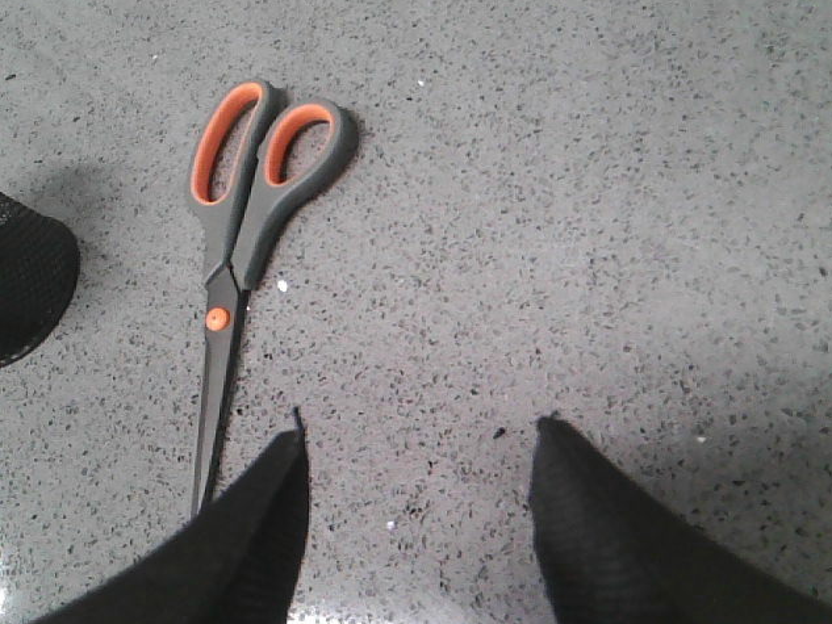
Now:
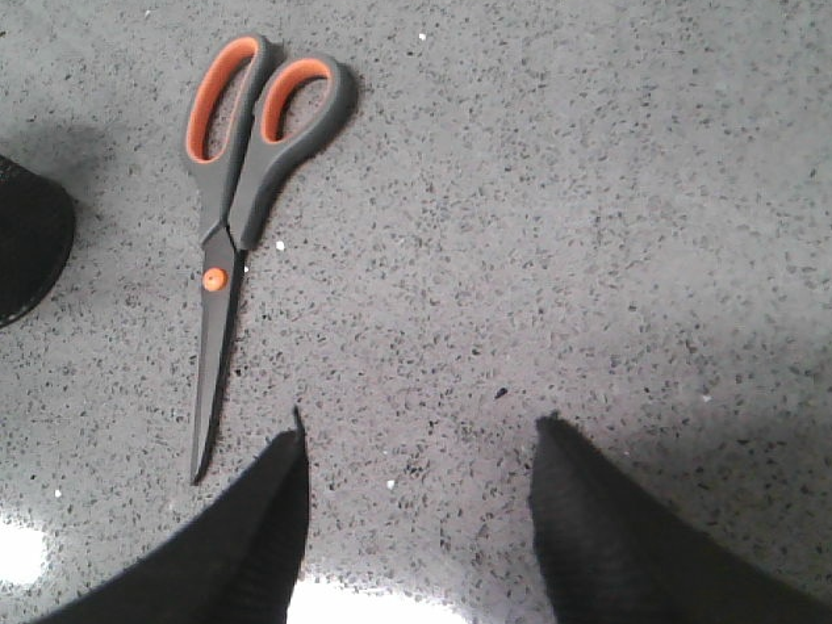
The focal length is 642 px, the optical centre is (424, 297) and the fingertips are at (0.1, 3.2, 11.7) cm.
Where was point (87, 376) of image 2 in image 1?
[89, 415]
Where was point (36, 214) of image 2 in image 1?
[42, 254]
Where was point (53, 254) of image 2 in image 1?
[57, 292]
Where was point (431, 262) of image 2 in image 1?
[430, 301]
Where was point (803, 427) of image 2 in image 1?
[796, 468]
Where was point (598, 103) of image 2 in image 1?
[591, 147]
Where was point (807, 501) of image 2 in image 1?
[802, 542]
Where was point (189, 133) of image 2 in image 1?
[195, 175]
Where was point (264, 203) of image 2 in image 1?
[267, 244]
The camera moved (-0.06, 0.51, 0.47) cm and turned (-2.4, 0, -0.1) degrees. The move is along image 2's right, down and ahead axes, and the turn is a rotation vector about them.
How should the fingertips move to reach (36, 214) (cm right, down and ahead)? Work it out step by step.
Match in image 1: (42, 254)
Lens distortion: small
Corrected for the turn = (42, 254) rotated by (2.4, 0, 0.1) degrees = (41, 226)
Shift in y = 226 − 214 = 12 px
Pixels from centre = 226 − 297 = -71 px
Depth = (focal length × move down − pixels from centre × move ahead) ÷ shift = (642 × 0.51 − (-71) × 0.47) ÷ 12 = (327.42 − (-33.37)) ÷ 12 = 360.79 ÷ 12 = 30.1 cm
Right of the camera ≈ -18.0 cm
Down from the camera ≈ -3.8 cm
From the fingertips = (right, down, depth) − fingertips = (-18.0, -3.8, 30.1) − (0.1, 3.2, 11.7) = (-18.1, -7.0, 18.4) cm
Would the fingertips close on that exact spot? no
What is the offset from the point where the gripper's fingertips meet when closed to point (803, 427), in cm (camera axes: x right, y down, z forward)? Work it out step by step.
Match in image 1: (796, 468)
Lens distortion: small
Corrected for the turn = (796, 468) rotated by (2.4, 0, 0.1) degrees = (792, 440)
Shift in y = 440 − 427 = 13 px
Pixels from centre = 440 − 297 = 143 px
Depth = (focal length × move down − pixels from centre × move ahead) ÷ shift = (642 × 0.51 − 143 × 0.47) ÷ 13 = (327.42 − 67.21) ÷ 13 = 260.21 ÷ 13 = 20.0 cm
Right of the camera = (x − centre x) × depth ÷ focal length = (803 − 424) × 20.0 ÷ 642 = 11.8 cm
Down from the camera = (y − centre y) × depth ÷ focal length = (427 − 297) × 20.0 ÷ 642 = 4.0 cm
From the fingertips = (right, down, depth) − fingertips = (11.8, 4.0, 20.0) − (0.1, 3.2, 11.7) = (11.7, 0.8, 8.3) cm
Would the fingertips close on that exact spot? no
